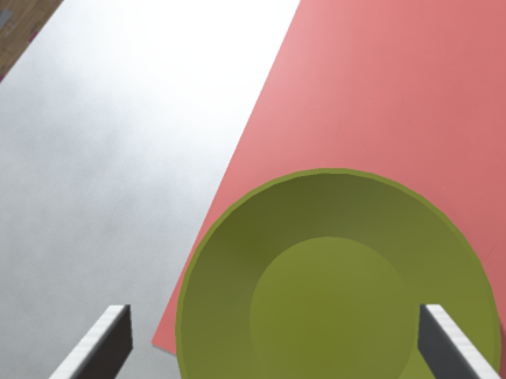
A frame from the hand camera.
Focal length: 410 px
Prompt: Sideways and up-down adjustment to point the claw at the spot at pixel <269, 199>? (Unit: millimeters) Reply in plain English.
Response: Adjust 3 millimeters left and 5 millimeters up.

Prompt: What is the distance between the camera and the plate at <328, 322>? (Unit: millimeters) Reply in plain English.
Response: Looks like 215 millimeters.

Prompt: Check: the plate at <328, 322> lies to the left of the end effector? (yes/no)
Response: No.

